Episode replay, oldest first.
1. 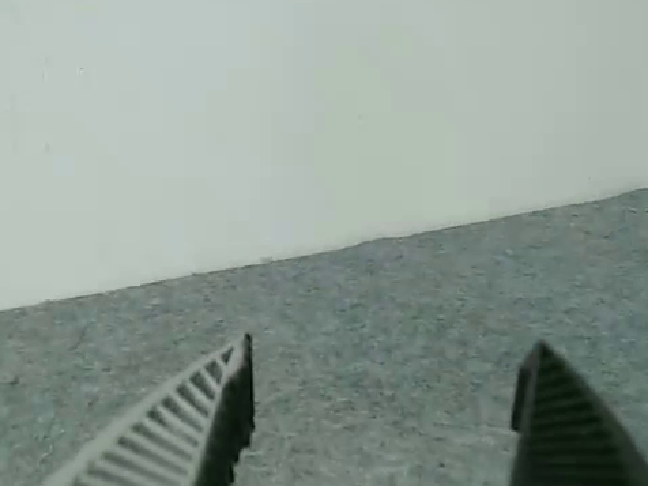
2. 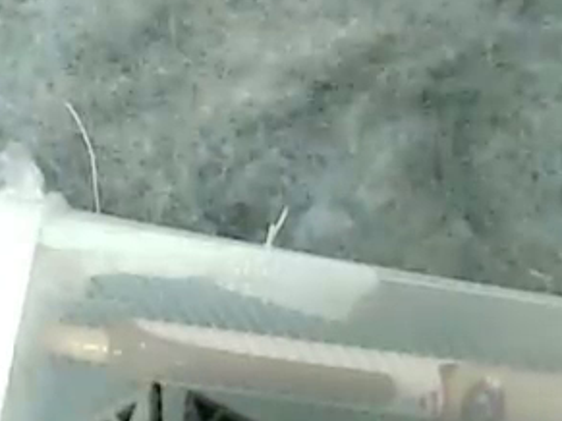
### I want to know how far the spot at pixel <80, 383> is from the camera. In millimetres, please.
148

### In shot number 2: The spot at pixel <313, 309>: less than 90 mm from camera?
No.

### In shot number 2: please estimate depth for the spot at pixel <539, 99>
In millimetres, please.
180

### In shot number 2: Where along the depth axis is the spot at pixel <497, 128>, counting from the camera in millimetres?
177

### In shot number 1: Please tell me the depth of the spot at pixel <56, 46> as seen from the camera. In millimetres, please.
457

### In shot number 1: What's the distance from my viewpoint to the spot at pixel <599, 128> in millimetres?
771

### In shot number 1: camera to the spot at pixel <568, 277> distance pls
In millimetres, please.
642

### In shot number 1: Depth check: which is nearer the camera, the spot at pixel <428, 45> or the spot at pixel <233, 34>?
spot at pixel <233, 34>

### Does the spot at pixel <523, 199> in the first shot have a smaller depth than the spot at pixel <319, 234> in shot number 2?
No.

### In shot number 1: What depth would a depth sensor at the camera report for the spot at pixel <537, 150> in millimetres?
740

